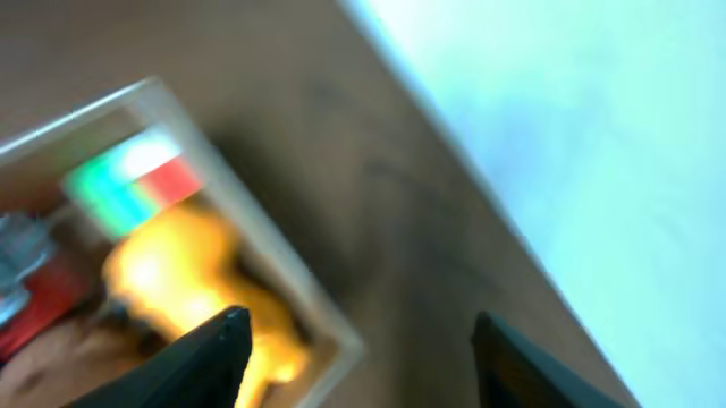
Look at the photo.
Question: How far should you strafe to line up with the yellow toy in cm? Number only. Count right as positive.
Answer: -10.5

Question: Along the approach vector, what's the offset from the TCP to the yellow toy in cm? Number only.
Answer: 9.6

